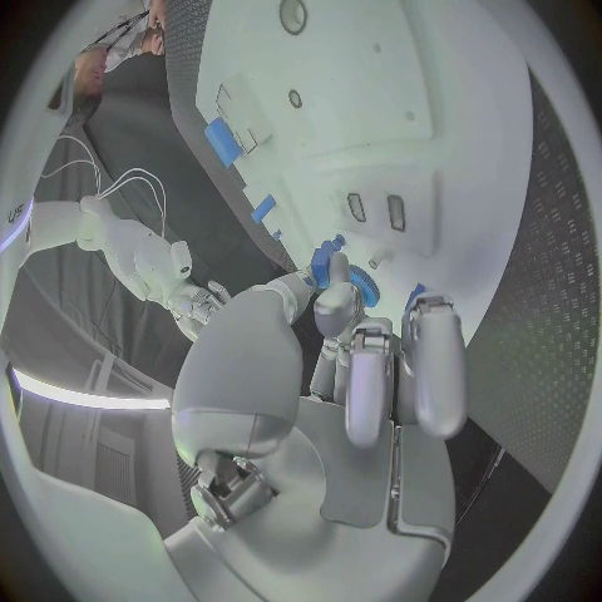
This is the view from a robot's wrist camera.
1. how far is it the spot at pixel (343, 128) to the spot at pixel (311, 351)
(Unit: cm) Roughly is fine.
Estimated: 88 centimeters.
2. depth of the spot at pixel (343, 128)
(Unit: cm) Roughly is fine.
Somewhere near 8 centimeters.
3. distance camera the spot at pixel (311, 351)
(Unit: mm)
The camera is 910 millimeters from the spot at pixel (311, 351).
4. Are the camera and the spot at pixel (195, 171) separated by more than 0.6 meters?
Yes.
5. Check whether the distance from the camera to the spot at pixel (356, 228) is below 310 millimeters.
Yes.
